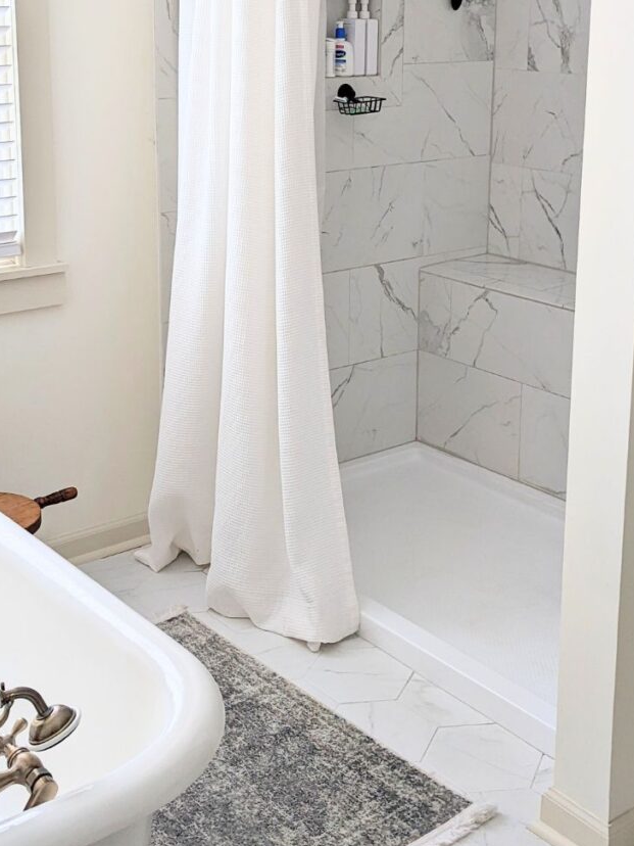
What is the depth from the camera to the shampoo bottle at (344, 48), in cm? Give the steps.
Edge pixels: (344, 21), (344, 76)
True size parallel to the image plane ≈ 15.2 cm
Size in the image = 76 - 21 = 55 px
Focal length ≈ 1260 px
Depth = focal length × true size / size in the image = 1260 × 15.2 / 55 = 348.2 cm
